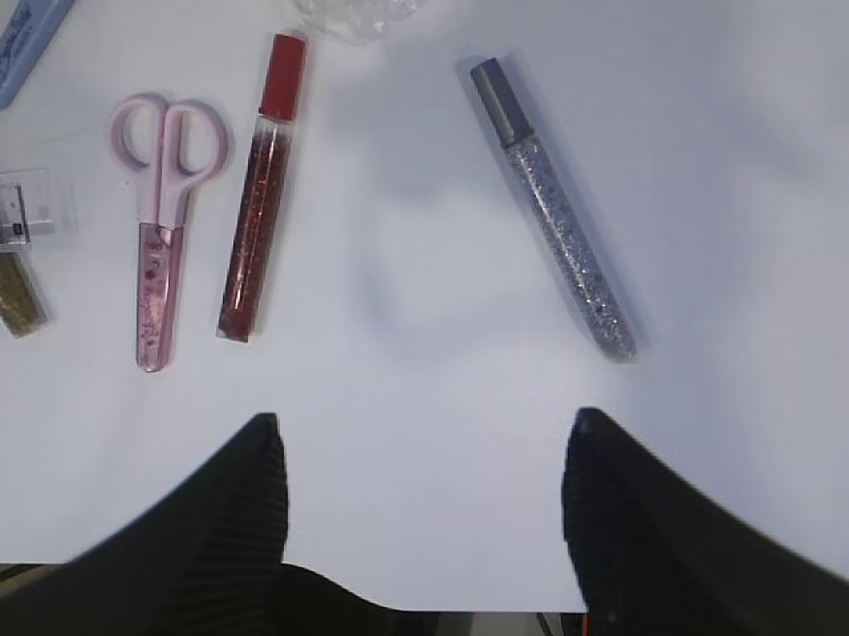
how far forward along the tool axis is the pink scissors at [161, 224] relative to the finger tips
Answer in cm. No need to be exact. 18 cm.
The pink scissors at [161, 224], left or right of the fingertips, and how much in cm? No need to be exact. 11 cm to the left.
